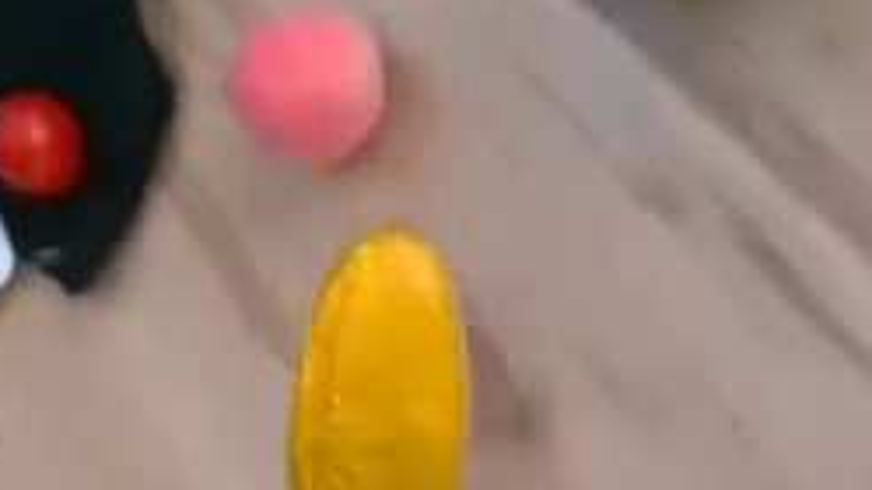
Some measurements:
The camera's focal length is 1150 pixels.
**The pink ball @ <306, 85> width? I need it in millimetres.**
32 mm, roughly.

**Guess how far the red ball @ <33, 127> is from the lens. I need it in millimetres.**
Its depth is about 293 mm.

**How far away does the pink ball @ <306, 85> sit from the point where this was shot? I need it in millimetres.**
It's about 235 mm away.

**The red ball @ <33, 127> from the pink ball @ <306, 85>, distance? I need it in millimetres.**
I get 90 mm.

